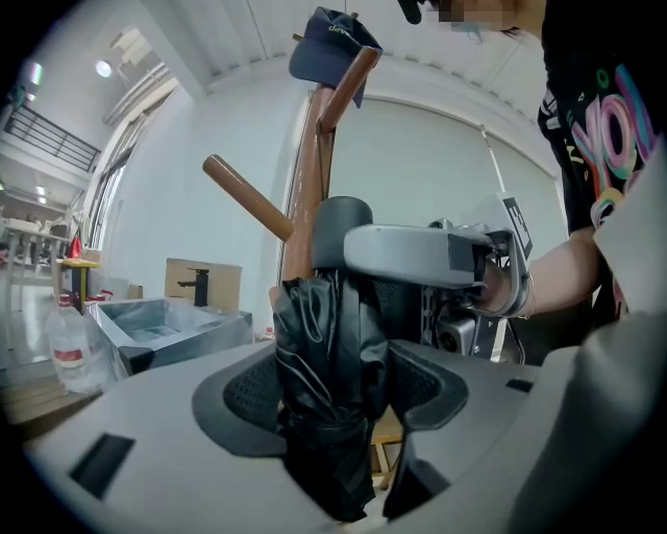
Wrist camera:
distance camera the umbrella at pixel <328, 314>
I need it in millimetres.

93 millimetres

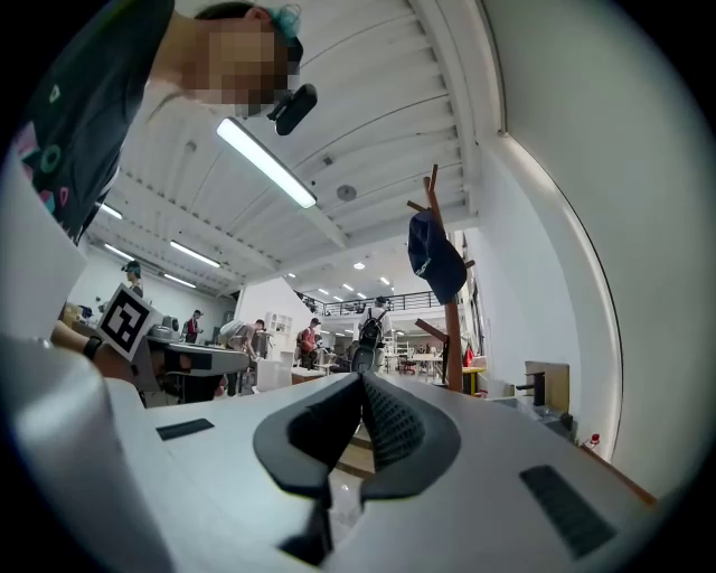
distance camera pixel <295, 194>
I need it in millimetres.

1674 millimetres

